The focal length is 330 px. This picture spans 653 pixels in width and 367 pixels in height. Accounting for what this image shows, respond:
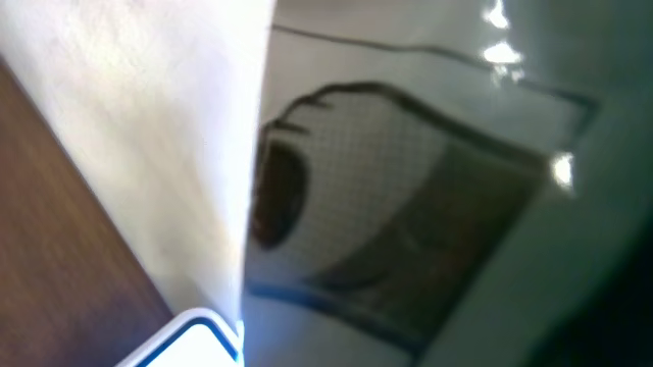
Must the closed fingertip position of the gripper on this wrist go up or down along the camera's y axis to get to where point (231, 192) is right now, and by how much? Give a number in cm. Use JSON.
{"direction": "up", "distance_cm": 2.6}

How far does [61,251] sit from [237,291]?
157mm

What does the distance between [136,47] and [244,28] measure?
0.368 feet

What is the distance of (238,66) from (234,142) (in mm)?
58

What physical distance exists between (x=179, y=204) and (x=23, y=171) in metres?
0.145

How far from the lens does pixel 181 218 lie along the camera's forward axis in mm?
307

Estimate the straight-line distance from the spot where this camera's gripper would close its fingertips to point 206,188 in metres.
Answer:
0.220

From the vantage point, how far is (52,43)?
1.058ft

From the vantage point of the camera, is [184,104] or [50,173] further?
[50,173]

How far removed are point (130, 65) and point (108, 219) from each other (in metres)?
0.157

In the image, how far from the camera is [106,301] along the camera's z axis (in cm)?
29.3

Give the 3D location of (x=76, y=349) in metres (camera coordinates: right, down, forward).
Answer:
(-0.194, 0.131, 0.257)

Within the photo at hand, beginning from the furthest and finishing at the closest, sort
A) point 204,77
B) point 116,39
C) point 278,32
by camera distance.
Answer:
point 116,39, point 204,77, point 278,32

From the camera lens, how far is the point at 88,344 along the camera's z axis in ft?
0.868

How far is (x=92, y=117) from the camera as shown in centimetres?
32.3

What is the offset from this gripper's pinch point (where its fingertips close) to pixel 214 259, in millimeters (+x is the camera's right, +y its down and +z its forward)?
(-99, 36, 207)

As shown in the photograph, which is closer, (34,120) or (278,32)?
(278,32)

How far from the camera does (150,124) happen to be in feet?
0.974

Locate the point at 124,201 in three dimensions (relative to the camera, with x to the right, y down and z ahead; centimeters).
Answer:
(-20.0, 1.9, 33.1)

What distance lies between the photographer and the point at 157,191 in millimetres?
311

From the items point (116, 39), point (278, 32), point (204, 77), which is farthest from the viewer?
point (116, 39)

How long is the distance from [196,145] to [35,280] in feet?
0.545

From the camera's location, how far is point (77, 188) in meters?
0.329

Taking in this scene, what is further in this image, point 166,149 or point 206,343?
point 166,149

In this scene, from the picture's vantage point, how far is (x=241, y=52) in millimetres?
248

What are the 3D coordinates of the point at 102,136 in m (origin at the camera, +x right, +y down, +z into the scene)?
(-0.218, -0.046, 0.323)
